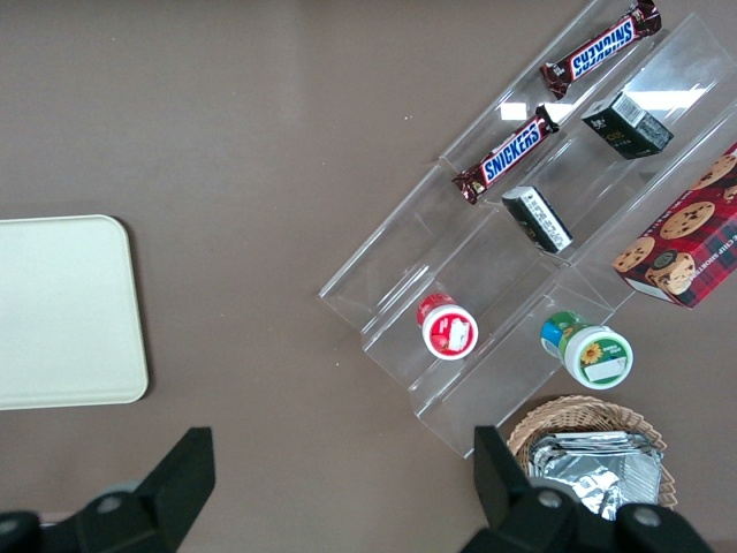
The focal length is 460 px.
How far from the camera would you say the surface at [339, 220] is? The camera is 58.7 cm from the surface at [339, 220].
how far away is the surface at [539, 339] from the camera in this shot About 53.0 cm.
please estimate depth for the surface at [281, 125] About 56.8 cm.
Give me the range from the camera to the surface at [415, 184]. Looks like 57.8 cm.
